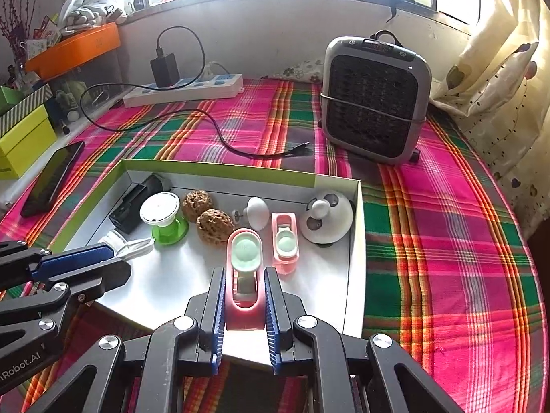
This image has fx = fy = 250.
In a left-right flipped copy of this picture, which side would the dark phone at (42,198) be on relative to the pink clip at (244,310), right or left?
right
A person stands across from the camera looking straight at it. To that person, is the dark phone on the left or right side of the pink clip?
right
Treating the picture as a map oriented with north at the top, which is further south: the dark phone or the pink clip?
the pink clip
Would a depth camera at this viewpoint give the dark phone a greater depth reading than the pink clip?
yes
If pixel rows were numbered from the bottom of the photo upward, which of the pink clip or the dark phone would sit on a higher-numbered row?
the dark phone
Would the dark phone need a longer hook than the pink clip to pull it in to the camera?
yes
